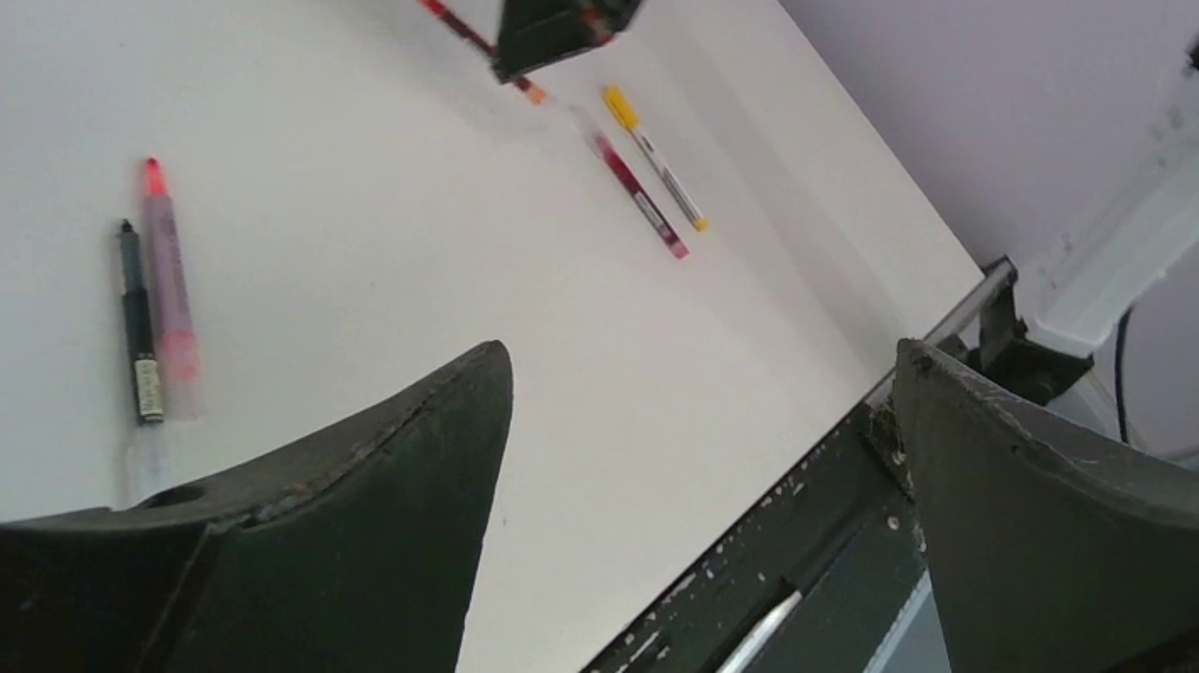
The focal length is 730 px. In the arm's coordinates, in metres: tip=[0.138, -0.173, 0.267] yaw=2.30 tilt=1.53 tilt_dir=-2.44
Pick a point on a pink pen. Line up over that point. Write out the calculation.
Pink pen: at (167, 286)
Going straight down, the gripper lands at: (379, 600)
Gap right in the image ~ -0.128 m
Gap up in the image ~ 0.118 m
Image right, in the arm's axes = (cos(yaw), sin(yaw)) = (cos(2.30), sin(2.30)) = (-0.666, 0.746)
Image up, in the arm's axes = (-sin(yaw), cos(yaw)) = (-0.746, -0.666)
Move = gap right * image right + gap up * image up = -0.128 * (-0.666, 0.746) + 0.118 * (-0.746, -0.666) = (-0.003, -0.174) m
Goal = tip + move = (0.138, -0.173) + (-0.003, -0.174) = (0.135, -0.347) m
Distance to move = sqrt((-0.003)**2 + (-0.174)**2) = 0.174 m
Lined up to begin with (within 0.02 m)? 0.174 >= 0.02, so no
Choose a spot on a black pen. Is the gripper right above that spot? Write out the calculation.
Black pen: at (135, 320)
Going straight down, the gripper lands at: (379, 600)
Gap right in the image ~ -0.132 m
Gap up in the image ~ 0.099 m
Image right, in the arm's axes = (cos(yaw), sin(yaw)) = (cos(2.30), sin(2.30)) = (-0.666, 0.746)
Image up, in the arm's axes = (-sin(yaw), cos(yaw)) = (-0.746, -0.666)
Move = gap right * image right + gap up * image up = -0.132 * (-0.666, 0.746) + 0.099 * (-0.746, -0.666) = (0.014, -0.164) m
Goal = tip + move = (0.138, -0.173) + (0.014, -0.164) = (0.152, -0.337) m
Distance to move = sqrt(0.014**2 + (-0.164)**2) = 0.165 m
Lined up (within 0.02 m)? 0.165 >= 0.02, so no
